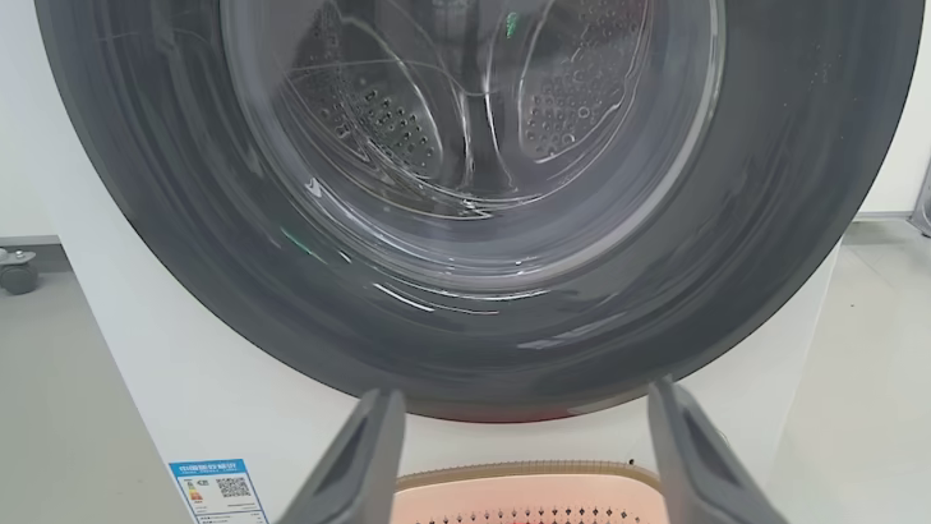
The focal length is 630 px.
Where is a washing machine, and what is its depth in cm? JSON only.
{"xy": [393, 192], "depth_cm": 47.3}
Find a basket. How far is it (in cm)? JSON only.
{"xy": [593, 499], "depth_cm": 51.9}
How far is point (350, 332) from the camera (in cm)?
47.2
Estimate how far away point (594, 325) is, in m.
0.460
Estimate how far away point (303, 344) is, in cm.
47.0
